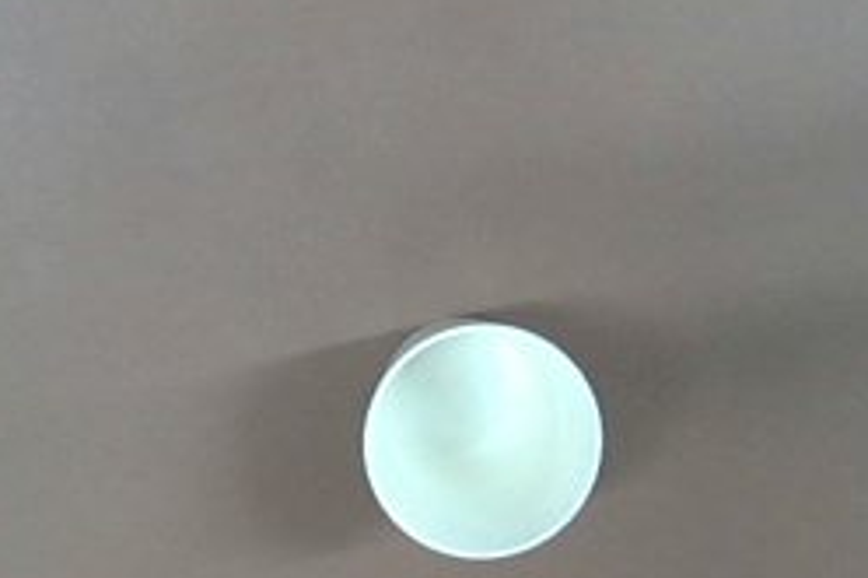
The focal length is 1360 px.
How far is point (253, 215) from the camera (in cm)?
50.7
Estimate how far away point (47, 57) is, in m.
0.496
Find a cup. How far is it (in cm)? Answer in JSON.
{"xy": [453, 485], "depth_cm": 47.3}
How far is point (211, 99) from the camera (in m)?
0.502
